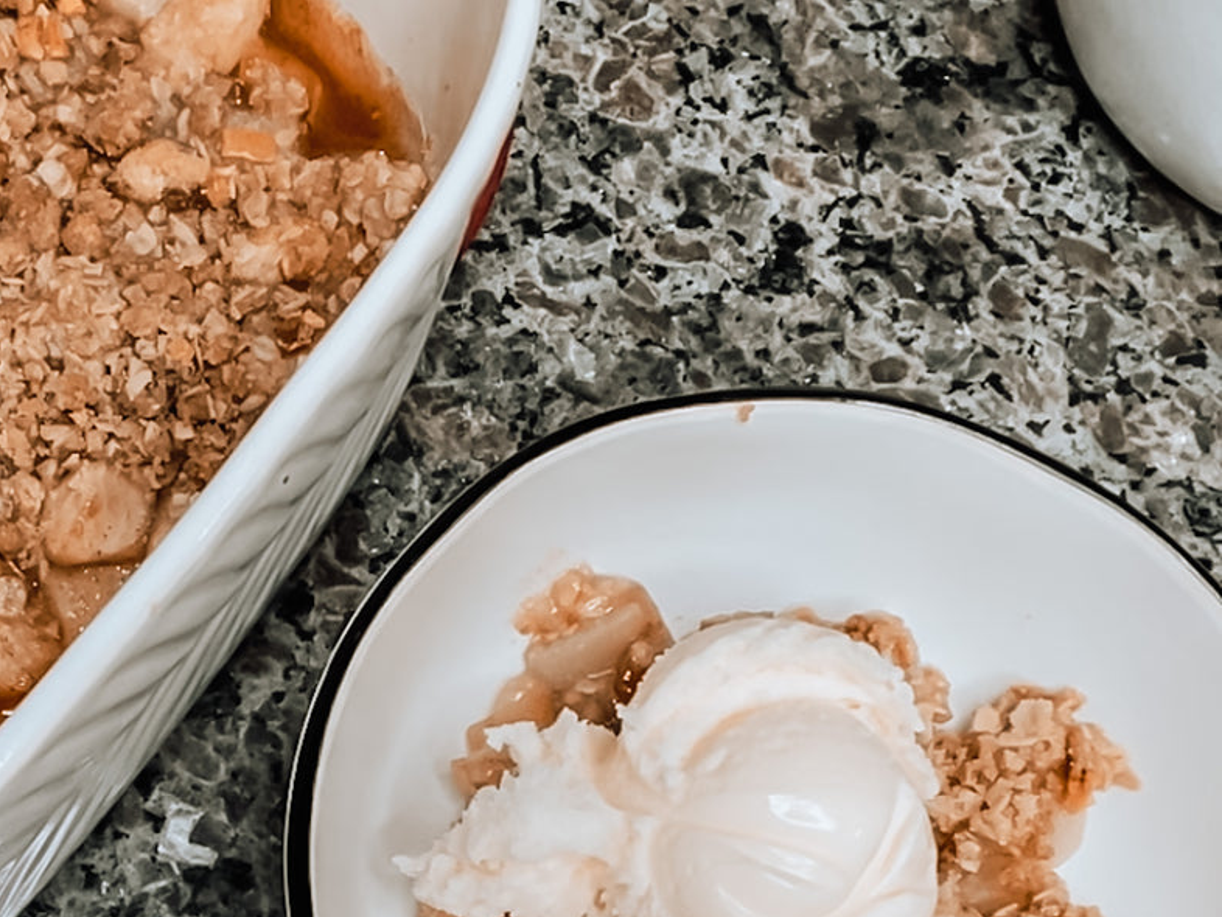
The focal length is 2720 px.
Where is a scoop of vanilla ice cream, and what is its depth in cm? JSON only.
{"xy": [717, 824], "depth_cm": 42.5}
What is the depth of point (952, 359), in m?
0.517
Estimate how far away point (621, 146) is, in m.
0.536
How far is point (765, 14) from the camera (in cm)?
55.2
